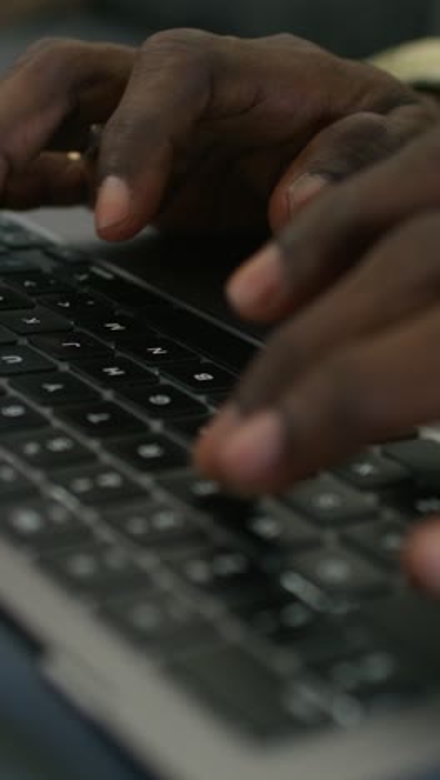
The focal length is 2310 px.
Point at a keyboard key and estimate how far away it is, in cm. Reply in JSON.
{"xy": [237, 689], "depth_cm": 40.2}
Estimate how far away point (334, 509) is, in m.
0.462
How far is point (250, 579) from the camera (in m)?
0.433
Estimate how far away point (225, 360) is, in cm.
54.7
